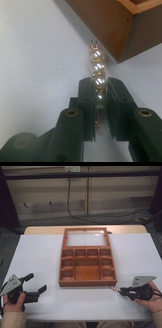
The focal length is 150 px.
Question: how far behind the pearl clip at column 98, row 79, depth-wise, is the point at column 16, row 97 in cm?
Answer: 3.0 cm.

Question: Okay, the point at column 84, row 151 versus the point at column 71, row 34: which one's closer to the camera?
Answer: The point at column 84, row 151.

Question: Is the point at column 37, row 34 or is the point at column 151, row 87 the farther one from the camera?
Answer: The point at column 37, row 34.

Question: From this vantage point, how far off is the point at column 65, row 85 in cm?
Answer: 12.2 cm.

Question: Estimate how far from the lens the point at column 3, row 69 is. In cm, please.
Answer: 13.3 cm.

